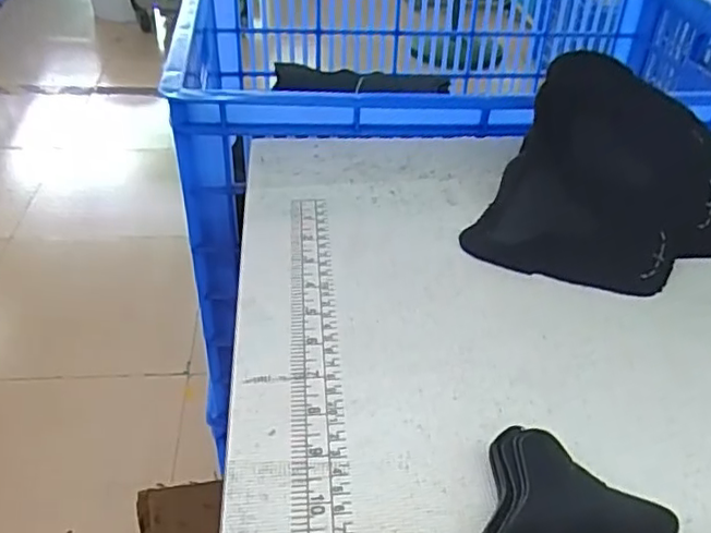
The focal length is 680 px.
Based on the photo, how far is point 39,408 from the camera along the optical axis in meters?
1.381

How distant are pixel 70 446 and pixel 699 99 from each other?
1249 millimetres

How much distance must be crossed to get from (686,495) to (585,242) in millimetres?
186

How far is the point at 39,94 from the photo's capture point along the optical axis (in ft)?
8.280

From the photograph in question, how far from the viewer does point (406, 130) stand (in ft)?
1.999

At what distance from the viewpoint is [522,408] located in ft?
1.150

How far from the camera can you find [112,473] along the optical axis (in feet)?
4.357

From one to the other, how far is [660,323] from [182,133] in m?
0.405

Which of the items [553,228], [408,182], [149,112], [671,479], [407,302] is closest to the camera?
[671,479]

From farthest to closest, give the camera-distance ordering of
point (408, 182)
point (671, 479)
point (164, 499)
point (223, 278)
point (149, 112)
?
point (149, 112) > point (164, 499) > point (223, 278) > point (408, 182) > point (671, 479)

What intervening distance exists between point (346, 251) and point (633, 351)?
0.625 ft

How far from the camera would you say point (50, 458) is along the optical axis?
1343 millimetres

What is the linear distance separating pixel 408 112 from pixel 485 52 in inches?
25.02

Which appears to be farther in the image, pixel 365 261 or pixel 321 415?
pixel 365 261

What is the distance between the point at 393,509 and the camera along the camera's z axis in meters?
0.296

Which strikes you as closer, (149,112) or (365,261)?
(365,261)

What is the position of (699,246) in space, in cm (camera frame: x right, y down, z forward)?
(23.7, -1.4, 46.3)

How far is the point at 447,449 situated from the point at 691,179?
28.8cm

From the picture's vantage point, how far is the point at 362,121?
59.9 cm

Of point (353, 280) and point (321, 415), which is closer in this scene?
point (321, 415)

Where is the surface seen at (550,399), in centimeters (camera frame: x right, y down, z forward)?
(10.3, 7.0, 35.4)

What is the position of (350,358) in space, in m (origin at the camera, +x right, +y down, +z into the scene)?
(-0.003, 0.051, 0.375)

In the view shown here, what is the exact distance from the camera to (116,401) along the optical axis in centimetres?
136.3
